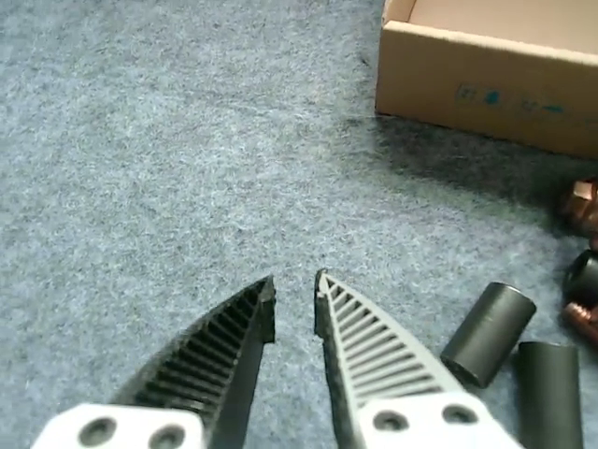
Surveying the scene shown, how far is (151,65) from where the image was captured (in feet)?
0.744

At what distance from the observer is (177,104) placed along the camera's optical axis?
0.705ft

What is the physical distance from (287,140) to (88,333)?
0.120m

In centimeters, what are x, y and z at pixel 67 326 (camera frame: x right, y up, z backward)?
(-9.7, -4.3, -17.9)

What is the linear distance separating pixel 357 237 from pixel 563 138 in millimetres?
91

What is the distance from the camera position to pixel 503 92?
15.8 cm

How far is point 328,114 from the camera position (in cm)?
20.1

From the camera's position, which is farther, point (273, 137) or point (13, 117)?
point (13, 117)

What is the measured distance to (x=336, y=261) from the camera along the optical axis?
0.570 ft

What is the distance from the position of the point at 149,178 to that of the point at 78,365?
8.6 centimetres

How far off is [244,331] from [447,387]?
0.049 metres

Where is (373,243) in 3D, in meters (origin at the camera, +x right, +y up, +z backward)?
(0.031, -0.008, -0.174)

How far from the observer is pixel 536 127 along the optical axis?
170 mm

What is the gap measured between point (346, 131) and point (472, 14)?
0.089m

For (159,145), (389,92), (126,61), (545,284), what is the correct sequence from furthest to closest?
(126,61) > (159,145) > (389,92) > (545,284)

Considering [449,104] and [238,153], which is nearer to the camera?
[449,104]

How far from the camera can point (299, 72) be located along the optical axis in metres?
0.213

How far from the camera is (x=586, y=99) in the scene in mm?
148

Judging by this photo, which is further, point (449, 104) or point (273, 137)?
point (273, 137)

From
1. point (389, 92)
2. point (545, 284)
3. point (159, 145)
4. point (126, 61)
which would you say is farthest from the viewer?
point (126, 61)

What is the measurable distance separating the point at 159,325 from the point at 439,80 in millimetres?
148

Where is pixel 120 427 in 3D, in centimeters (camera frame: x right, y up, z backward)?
(-3.0, -3.5, -7.2)

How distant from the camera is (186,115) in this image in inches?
8.32
